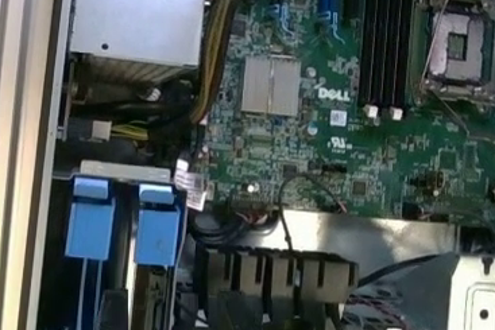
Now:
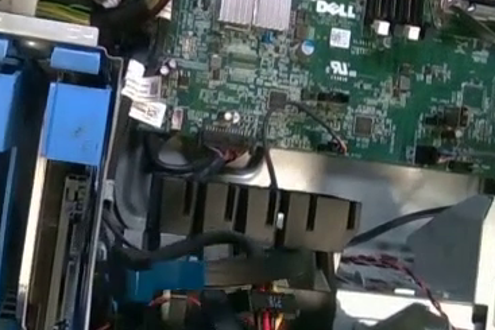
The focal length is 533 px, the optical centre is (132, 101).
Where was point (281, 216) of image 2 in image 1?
[297, 277]
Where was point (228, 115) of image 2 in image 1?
[251, 187]
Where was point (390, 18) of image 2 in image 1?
[378, 102]
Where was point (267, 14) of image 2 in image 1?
[279, 103]
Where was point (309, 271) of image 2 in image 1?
[320, 320]
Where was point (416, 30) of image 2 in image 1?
[399, 112]
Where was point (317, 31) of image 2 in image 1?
[319, 113]
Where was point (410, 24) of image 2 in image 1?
[395, 107]
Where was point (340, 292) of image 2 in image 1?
out of view
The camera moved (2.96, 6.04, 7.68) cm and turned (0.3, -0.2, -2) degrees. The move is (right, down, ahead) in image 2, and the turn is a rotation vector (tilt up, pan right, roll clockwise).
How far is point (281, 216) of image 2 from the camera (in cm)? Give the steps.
Match in image 1: (297, 277)
Lens distortion: small
Corrected for the turn = (297, 277) rotated by (-0.3, 0.2, 2) degrees = (293, 286)
Shift in y = 286 - 216 = 70 px
Pixels from centre = 286 - 101 = 185 px
Depth = (focal length * move down - pixels from centre * move ahead) / shift = (533 * 6.04 - 185 * 7.68) / 70 = (3219.32 - 1420.8) / 70 = 1798.52 / 70 = 25.7 cm
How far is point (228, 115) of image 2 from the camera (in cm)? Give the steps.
Match in image 1: (251, 187)
Lens distortion: small
Corrected for the turn = (251, 187) rotated by (-0.3, 0.2, 2) degrees = (250, 194)
Shift in y = 194 - 115 = 79 px
Pixels from centre = 194 - 101 = 93 px
Depth = (focal length * move down - pixels from centre * move ahead) / shift = (533 * 6.04 - 93 * 7.68) / 79 = (3219.32 - 714.24) / 79 = 2505.08 / 79 = 31.7 cm
